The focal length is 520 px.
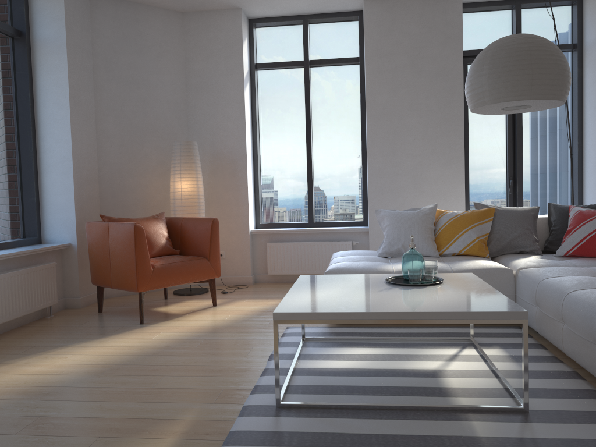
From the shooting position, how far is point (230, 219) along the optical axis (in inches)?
224

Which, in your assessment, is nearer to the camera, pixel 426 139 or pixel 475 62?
pixel 475 62

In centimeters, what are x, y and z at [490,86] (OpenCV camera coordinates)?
(111, -79, 299)

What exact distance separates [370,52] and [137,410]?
4299 mm

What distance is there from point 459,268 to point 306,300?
1602mm

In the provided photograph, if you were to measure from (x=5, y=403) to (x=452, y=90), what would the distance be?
4.71 metres

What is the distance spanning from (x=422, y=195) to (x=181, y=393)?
142 inches

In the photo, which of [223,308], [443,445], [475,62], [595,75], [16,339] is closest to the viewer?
[443,445]

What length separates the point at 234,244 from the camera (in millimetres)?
5695

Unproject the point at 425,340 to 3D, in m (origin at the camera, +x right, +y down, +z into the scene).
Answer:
(0.81, 0.75, 3.29)

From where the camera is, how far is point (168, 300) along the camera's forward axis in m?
4.96

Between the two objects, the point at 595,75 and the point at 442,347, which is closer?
the point at 442,347

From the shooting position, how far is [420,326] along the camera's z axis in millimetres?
3654

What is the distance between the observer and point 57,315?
14.6 feet

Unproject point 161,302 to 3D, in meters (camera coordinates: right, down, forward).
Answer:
(-1.29, 0.75, 4.88)

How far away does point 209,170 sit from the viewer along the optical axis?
568 centimetres

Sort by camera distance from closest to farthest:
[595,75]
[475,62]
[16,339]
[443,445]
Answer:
[443,445] → [475,62] → [16,339] → [595,75]

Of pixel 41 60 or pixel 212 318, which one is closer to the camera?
pixel 212 318

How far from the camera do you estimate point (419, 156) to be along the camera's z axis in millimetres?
5409

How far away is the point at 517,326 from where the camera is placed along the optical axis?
3579 mm

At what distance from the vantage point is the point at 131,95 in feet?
17.4

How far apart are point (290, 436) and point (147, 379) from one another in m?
1.08

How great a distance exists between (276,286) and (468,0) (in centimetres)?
370
